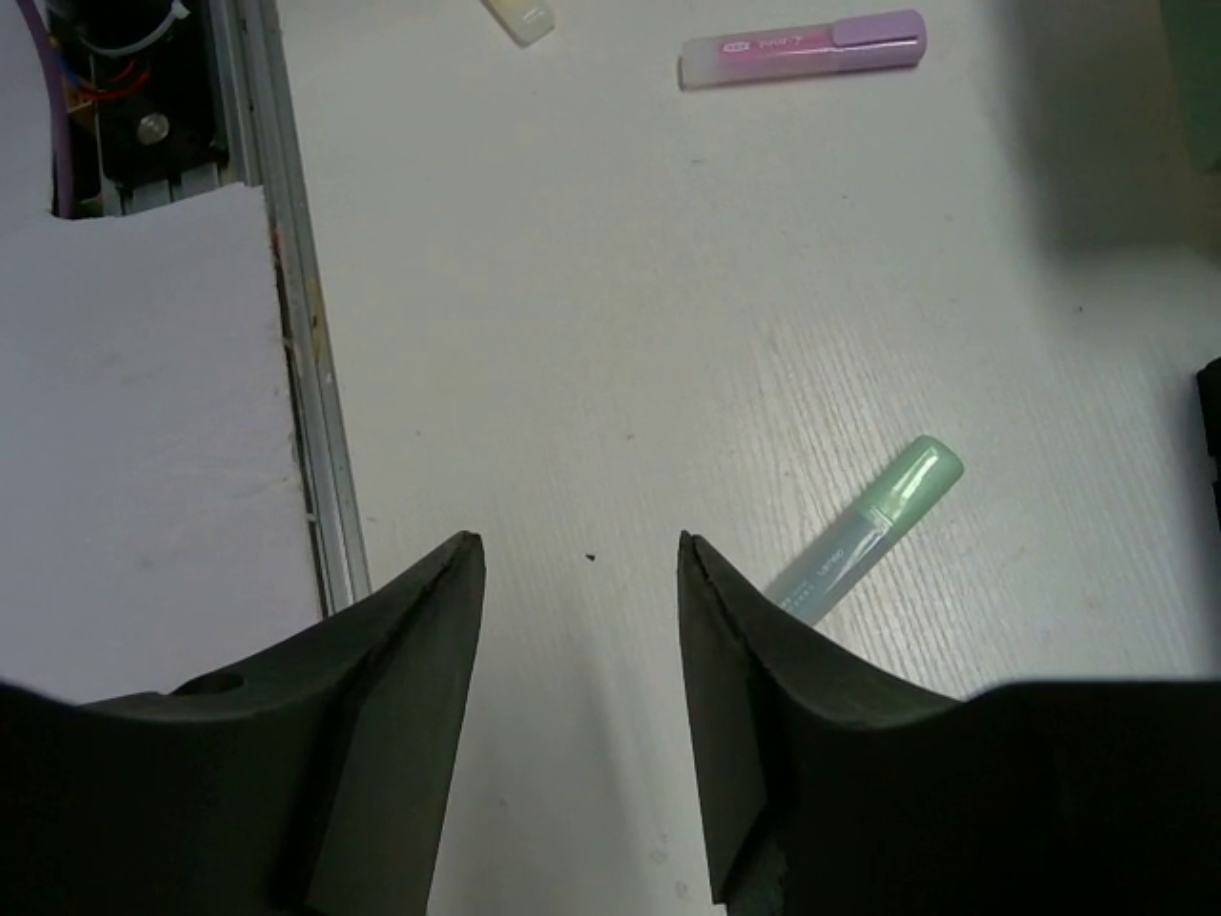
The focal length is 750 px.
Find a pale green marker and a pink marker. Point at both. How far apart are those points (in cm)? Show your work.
Pale green marker: at (922, 476), depth ≈ 30.7 cm
Pink marker: at (888, 39), depth ≈ 35.5 cm
Gap across the image ≈ 21.0 cm
Depth gap = 35.5 − 30.7 = 4.8 cm
Straight-line distance = √(gap across the image² + depth gap²) = √(21.0² + 4.8²) = 21.5 cm
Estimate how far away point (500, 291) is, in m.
0.37
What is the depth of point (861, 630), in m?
0.31
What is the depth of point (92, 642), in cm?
35.7
